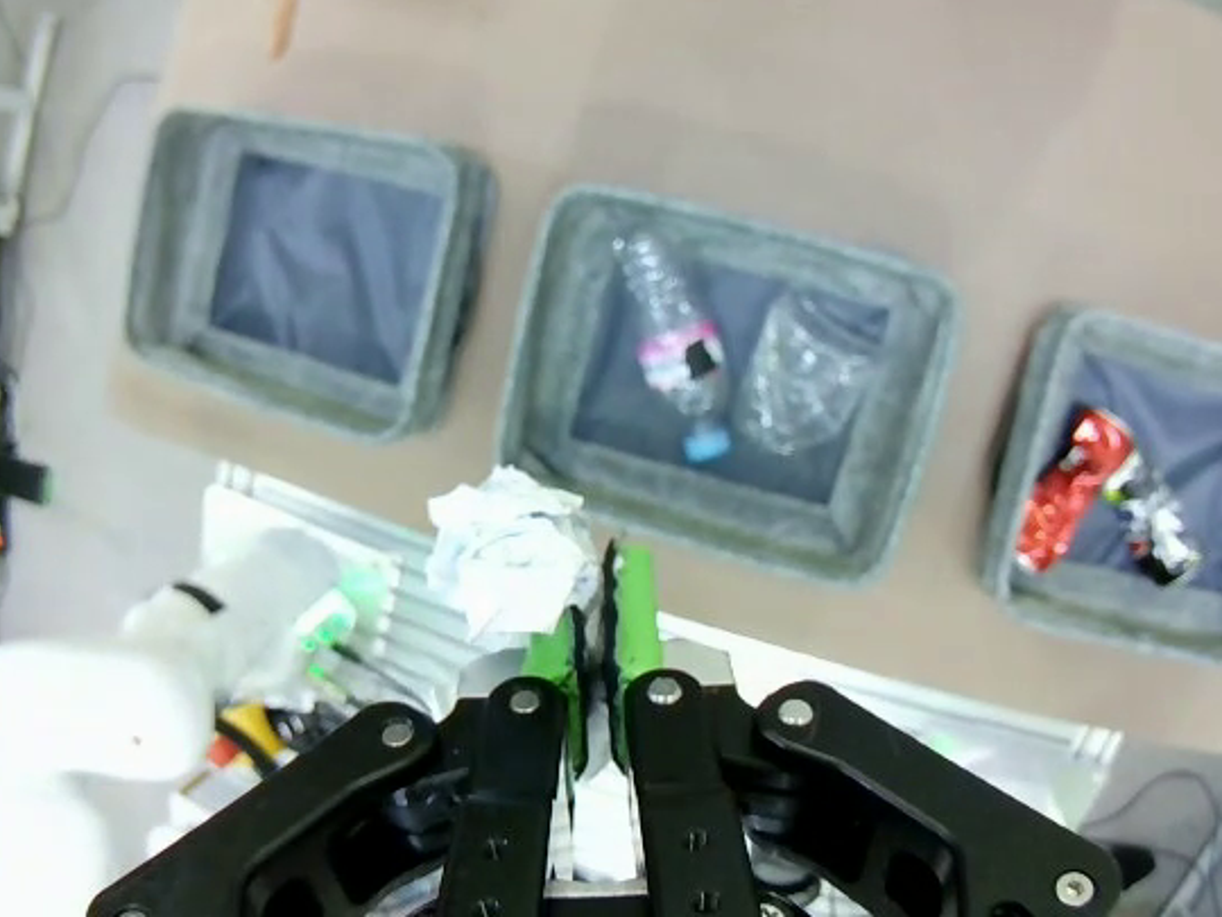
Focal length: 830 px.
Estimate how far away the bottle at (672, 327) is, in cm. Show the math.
Real size ~ 16.8 cm
Edges: (643, 230), (712, 458)
Size in the image = sqrt((712 - 643)**2 + (458 - 230)**2) = 238 px
Depth = focal length * real size / size in the image = 830 * 16.8 / 238 = 58.6 cm
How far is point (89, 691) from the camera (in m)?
0.517
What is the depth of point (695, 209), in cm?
52.2
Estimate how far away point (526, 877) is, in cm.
7.8
